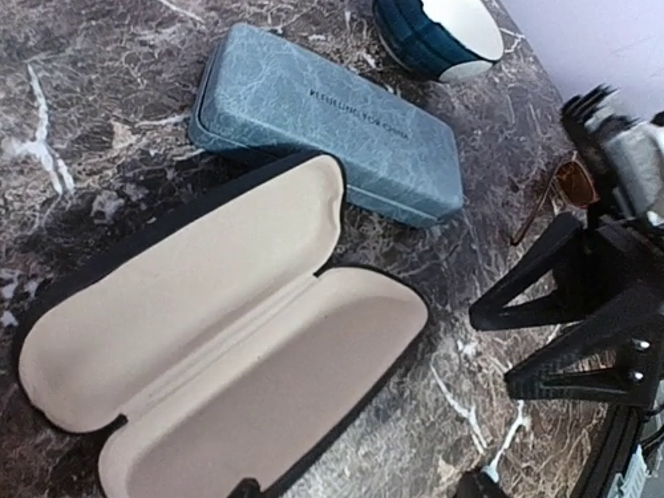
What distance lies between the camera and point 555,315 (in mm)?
237

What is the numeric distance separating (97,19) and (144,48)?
0.032 metres

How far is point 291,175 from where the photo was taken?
0.177 meters

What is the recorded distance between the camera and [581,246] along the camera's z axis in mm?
218

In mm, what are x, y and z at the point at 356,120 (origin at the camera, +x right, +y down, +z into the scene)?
(13, -67, 233)

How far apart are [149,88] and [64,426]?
161 millimetres

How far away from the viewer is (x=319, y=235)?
0.213 m

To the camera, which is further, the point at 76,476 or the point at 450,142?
the point at 450,142

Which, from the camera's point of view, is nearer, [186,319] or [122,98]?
[186,319]

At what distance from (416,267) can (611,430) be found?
29.2 centimetres

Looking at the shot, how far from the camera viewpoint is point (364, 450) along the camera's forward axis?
21.1 centimetres

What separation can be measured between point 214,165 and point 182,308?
84 mm

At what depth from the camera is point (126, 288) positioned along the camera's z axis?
13.7 cm

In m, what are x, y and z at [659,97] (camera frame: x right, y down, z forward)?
(0.484, -0.229, 0.531)

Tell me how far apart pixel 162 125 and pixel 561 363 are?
0.699 feet

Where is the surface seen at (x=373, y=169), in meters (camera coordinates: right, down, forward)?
(0.021, -0.040, 0.229)

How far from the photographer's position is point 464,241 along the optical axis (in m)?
0.312

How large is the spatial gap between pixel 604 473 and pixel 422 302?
312 mm

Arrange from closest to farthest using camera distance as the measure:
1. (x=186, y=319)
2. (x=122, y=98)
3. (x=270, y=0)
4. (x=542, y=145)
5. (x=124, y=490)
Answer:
1. (x=124, y=490)
2. (x=186, y=319)
3. (x=122, y=98)
4. (x=270, y=0)
5. (x=542, y=145)

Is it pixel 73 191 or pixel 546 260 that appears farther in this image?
pixel 546 260

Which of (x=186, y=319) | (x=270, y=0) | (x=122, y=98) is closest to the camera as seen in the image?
(x=186, y=319)

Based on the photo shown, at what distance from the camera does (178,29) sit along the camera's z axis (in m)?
0.229

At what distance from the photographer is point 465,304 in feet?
0.953
